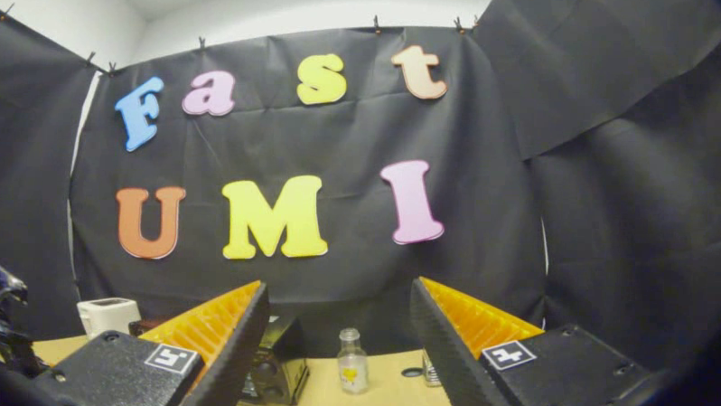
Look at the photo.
Prompt: camera-to-point x=375, y=182 minus camera-to-point x=319, y=322 (cm)? Reply in plain English.
Response: Point x=375, y=182 sits 13.3 cm further back.

Prompt: How far is point x=319, y=322 to point x=178, y=114 (cm)? Reply in plain English.
Response: Roughly 104.9 cm in a straight line.

Prompt: Let me know the depth of point x=369, y=61. I need it in cm. Reply in plain English.
Response: Roughly 109.5 cm from the viewpoint.

Prompt: From the camera's point of view, which is nearer: point x=550, y=196 or point x=491, y=121? Reply in plain English.
Response: Point x=550, y=196 is closest.

Prompt: What is the distance between the camera and point x=538, y=204 (cm)? Reply in plain English.
Response: About 93.8 cm.

Prompt: Length of the straight line joining point x=550, y=196 and point x=375, y=182 (cm)? Reply in plain English.
Response: Around 64.0 cm.

Prompt: Depth reading at point x=178, y=114 (cm)? Reply in plain English.
Response: Somewhere near 97.1 cm.

Prompt: how far between point x=369, y=61 and point x=491, y=121
I need it in cm. Reply in plain English.
Response: Just about 58.2 cm.

